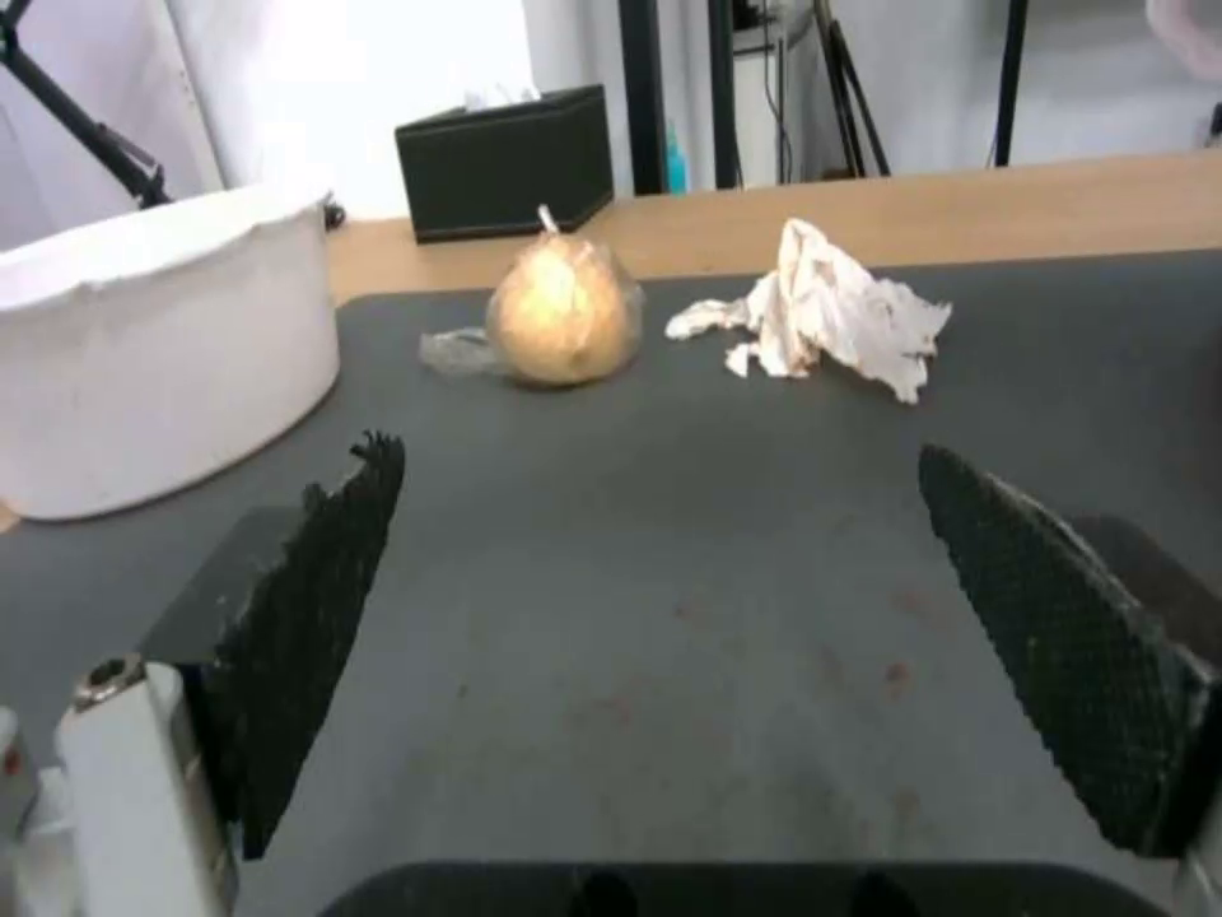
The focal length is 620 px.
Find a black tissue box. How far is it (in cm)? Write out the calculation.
Pixel: (505, 161)
Endpoints: (402, 174), (610, 154)
Apparent span = sqrt((610 - 402)^2 + (174 - 154)^2) = 209 px
Physical span: about 22.7 cm
Distance = focal length * physical span / apparent span = 620 * 22.7 / 209 = 67.3 cm
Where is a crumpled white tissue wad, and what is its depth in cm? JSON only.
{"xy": [822, 310], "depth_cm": 32.3}
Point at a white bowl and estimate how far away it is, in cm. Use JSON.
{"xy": [153, 344], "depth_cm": 30.0}
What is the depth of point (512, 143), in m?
0.62
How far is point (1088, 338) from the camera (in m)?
0.31
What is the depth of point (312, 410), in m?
0.40
